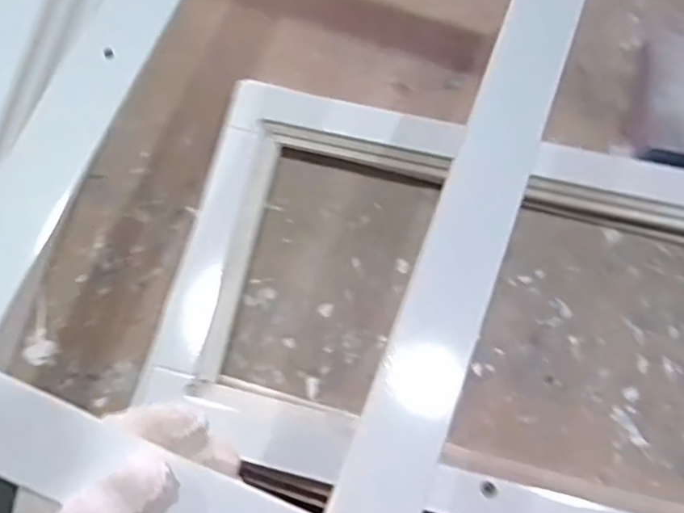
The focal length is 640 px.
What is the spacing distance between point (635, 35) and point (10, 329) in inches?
20.32

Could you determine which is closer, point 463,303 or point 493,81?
point 463,303

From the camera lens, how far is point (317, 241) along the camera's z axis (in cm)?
45.8

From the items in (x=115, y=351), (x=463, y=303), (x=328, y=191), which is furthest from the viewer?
(x=328, y=191)

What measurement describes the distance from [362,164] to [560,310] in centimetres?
16.7

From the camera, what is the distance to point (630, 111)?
502 millimetres

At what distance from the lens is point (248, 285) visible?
0.441m

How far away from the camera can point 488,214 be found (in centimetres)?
35.7

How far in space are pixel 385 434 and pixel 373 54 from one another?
0.307 meters

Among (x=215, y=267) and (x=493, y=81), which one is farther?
(x=215, y=267)

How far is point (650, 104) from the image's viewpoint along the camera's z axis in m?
0.491

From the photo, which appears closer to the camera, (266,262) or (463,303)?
(463,303)

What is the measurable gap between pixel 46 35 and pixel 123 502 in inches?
11.34

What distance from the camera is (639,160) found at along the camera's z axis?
1.568 ft

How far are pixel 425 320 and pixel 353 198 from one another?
15.3cm

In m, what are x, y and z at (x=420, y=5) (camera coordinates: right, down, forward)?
(0.062, -0.210, 0.544)

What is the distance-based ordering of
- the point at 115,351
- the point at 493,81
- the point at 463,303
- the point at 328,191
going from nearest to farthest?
the point at 463,303 → the point at 493,81 → the point at 115,351 → the point at 328,191

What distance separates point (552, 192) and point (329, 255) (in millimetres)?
159

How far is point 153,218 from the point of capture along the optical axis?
0.449 metres

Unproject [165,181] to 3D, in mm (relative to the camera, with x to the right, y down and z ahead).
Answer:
(-131, -56, 459)

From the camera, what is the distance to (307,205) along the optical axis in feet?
1.521

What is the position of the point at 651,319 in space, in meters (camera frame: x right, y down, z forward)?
(0.201, 0.041, 0.463)

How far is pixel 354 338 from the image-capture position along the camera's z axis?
43.9cm
